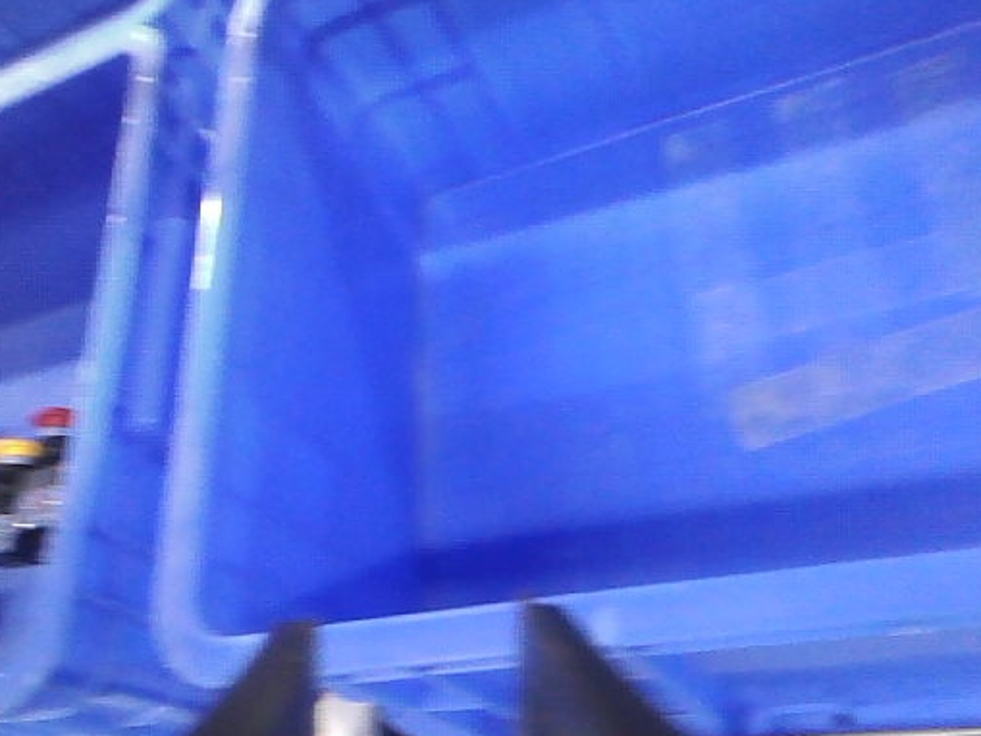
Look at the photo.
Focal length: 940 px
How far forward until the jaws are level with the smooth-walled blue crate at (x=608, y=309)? Roughly 34.7 cm ahead of the tips.
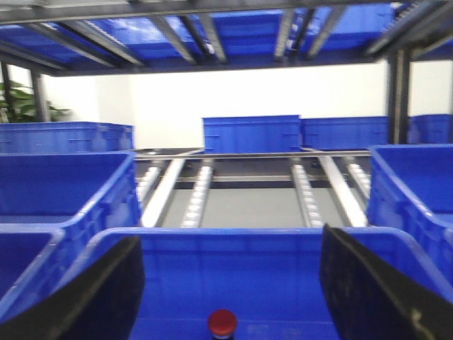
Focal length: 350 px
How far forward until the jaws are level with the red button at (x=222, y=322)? Roughly 24.4 cm ahead of the tips.
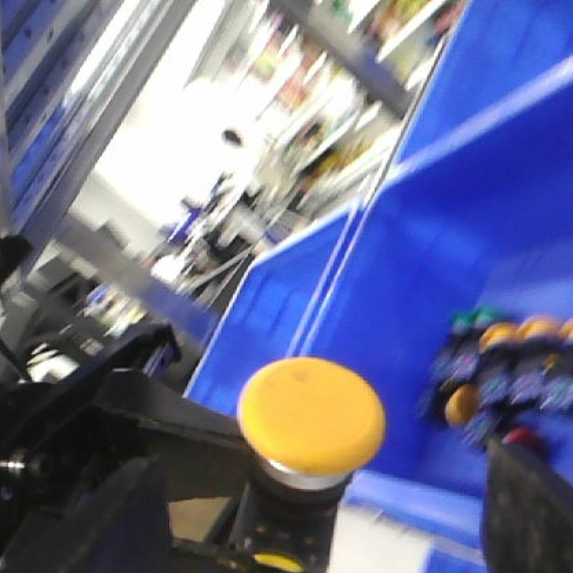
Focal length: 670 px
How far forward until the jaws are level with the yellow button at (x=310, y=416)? Roughly 4.3 cm ahead of the tips.
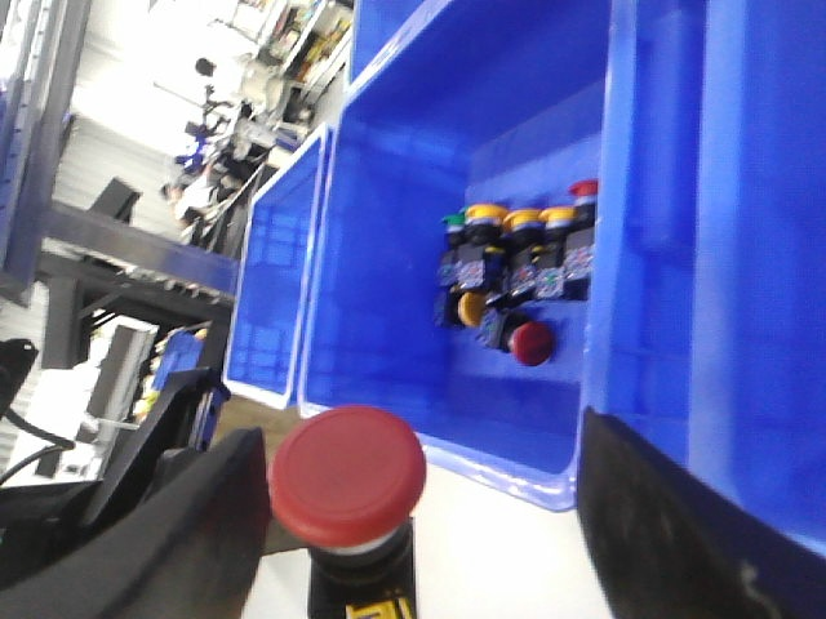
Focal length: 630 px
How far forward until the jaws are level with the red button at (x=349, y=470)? Roughly 1.6 cm ahead of the tips.
